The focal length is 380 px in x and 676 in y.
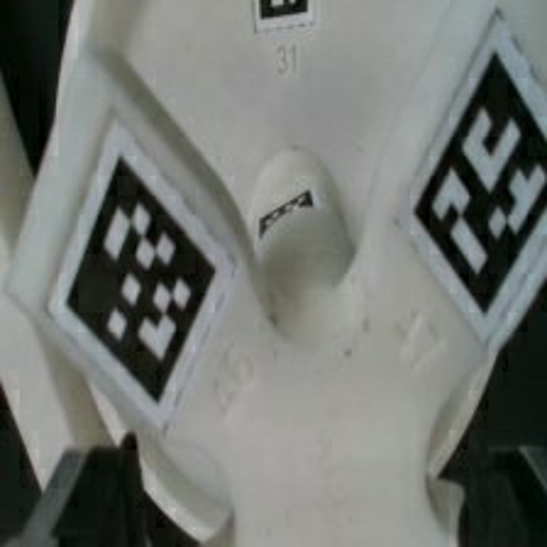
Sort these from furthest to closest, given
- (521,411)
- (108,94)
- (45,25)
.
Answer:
1. (521,411)
2. (45,25)
3. (108,94)

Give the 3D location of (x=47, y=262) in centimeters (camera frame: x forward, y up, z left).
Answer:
(8.0, 0.1, 4.7)

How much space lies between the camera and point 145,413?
0.089m

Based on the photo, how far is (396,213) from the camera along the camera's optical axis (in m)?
0.084

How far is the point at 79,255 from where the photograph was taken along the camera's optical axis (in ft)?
0.263

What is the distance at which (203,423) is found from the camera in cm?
9.0

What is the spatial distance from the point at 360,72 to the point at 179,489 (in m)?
0.146

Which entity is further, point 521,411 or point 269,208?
point 521,411

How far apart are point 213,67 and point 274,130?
0.031 m

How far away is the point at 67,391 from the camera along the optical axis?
17.7 centimetres

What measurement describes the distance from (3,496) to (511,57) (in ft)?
0.832

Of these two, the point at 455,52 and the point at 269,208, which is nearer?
the point at 455,52

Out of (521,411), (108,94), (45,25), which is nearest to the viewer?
(108,94)

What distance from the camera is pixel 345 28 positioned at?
168mm

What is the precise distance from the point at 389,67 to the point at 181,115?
93 millimetres

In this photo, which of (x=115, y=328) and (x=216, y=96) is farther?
(x=216, y=96)

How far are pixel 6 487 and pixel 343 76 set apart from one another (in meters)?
0.213

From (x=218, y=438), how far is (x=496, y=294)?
0.066 m

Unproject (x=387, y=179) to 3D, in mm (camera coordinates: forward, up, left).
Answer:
(86, 11, -24)

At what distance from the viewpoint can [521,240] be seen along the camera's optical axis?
85 mm

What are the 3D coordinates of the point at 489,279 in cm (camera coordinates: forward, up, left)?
(8.7, -0.1, -4.7)

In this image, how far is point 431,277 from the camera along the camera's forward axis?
0.087 m

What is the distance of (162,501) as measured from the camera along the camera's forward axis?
19.6 cm
